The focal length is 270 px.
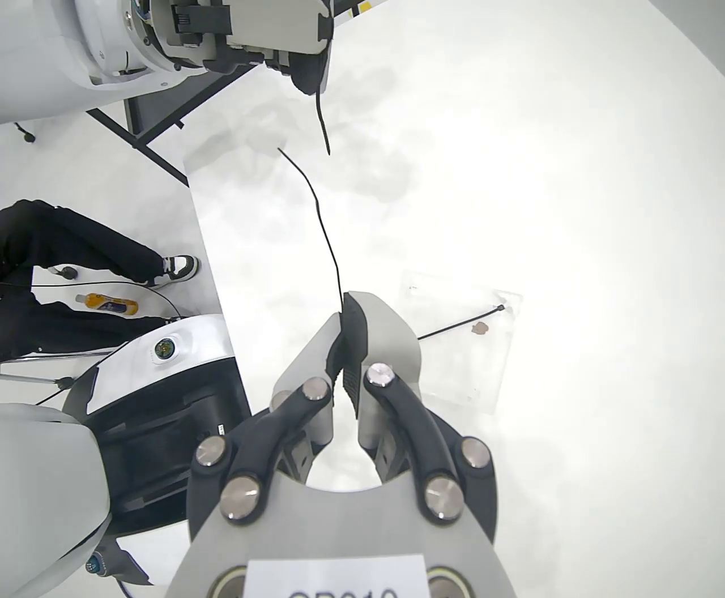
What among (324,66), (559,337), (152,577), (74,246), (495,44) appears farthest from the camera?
(74,246)

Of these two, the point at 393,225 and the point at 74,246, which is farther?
the point at 74,246

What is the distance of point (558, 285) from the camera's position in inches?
9.00

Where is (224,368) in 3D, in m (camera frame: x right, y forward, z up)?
(-0.305, 0.670, -0.167)

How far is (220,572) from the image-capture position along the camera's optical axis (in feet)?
0.160

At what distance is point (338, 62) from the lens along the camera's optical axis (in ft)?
1.084

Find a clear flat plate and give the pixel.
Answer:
(487, 374)

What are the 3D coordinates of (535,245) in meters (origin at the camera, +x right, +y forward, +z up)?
(0.173, 0.239, 0.051)

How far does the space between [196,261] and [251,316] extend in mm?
915

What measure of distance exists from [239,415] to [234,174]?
594mm

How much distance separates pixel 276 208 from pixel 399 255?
15.8cm

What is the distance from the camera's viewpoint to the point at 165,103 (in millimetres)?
655

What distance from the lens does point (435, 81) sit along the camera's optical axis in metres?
0.292

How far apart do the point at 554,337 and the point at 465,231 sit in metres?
0.122

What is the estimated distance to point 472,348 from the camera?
0.791ft

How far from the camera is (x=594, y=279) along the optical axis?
0.221m

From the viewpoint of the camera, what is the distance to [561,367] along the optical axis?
21.8 cm

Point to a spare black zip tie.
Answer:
(467, 321)

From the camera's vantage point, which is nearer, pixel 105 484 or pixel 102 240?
pixel 105 484
